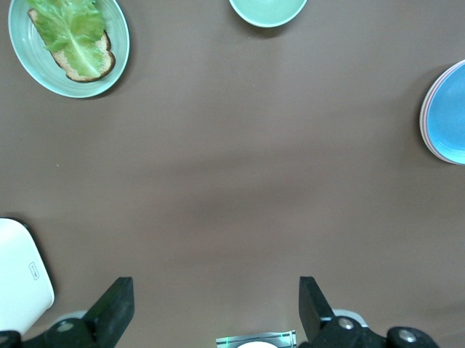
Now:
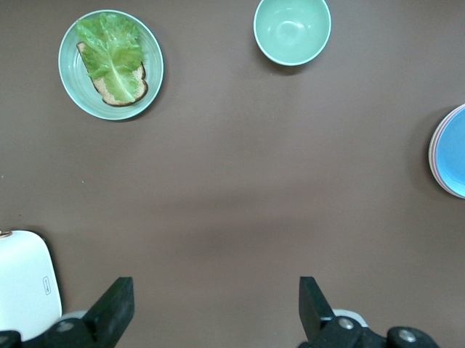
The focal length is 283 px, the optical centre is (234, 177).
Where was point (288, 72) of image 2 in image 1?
[268, 35]
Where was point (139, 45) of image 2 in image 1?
[99, 10]
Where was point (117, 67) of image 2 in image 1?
[77, 38]
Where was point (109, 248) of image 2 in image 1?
[93, 231]
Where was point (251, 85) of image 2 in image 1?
[228, 51]
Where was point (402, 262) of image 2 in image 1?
[391, 230]
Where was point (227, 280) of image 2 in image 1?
[216, 256]
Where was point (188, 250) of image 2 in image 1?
[174, 229]
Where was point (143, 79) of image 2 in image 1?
[108, 50]
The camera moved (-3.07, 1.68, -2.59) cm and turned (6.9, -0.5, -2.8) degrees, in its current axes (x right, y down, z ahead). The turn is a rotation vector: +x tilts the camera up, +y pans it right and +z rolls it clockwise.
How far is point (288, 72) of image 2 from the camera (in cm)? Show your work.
Match in image 1: (268, 35)
Lens distortion: small
Corrected for the turn = (268, 35) rotated by (-6.9, 0.5, 2.8) degrees = (274, 77)
Disparity in x = 274 − 288 = -14 px
Pixels from centre = 274 − 234 = 40 px
Depth = (focal length × move right − pixels from centre × move ahead) / disparity = (283 × (-3.07) − 40 × (-2.59)) / (-14) = (-868.81 − (-103.6)) / (-14) = -765.21 / (-14) = 54.7 cm
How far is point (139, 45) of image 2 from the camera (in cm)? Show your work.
Match in image 1: (99, 10)
Lens distortion: small
Corrected for the turn = (99, 10) rotated by (-6.9, 0.5, 2.8) degrees = (117, 48)
Disparity in x = 117 − 139 = -22 px
Pixels from centre = 117 − 234 = -117 px
Depth = (focal length × move right − pixels from centre × move ahead) / disparity = (283 × (-3.07) − (-117) × (-2.59)) / (-22) = (-868.81 − 303.03) / (-22) = -1171.84 / (-22) = 53.3 cm
